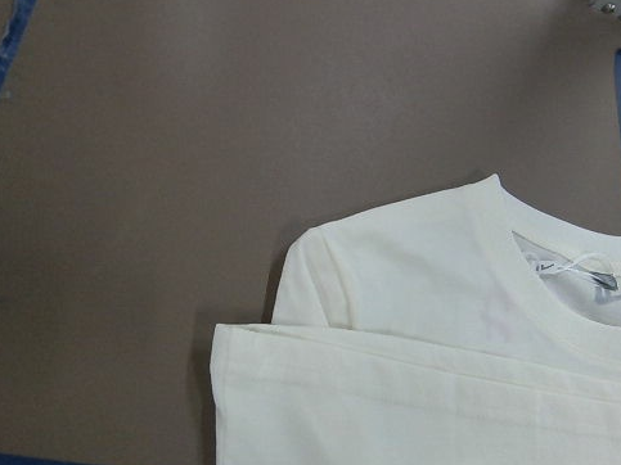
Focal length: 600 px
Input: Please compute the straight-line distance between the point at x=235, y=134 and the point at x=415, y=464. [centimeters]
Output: 18.4 cm
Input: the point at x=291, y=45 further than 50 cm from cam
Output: No
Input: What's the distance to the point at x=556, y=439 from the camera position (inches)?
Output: 12.8 in
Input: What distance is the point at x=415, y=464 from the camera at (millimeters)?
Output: 287 mm
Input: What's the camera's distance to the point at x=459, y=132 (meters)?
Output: 0.372 m
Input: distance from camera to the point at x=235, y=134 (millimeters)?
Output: 306 mm
